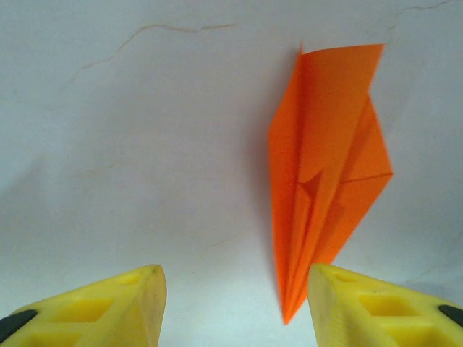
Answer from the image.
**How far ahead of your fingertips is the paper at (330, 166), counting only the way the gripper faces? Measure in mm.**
100 millimetres.

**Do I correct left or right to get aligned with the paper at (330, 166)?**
Right.

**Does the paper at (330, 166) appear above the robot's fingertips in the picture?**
Yes.

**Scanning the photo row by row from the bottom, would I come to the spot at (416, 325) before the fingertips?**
Yes.

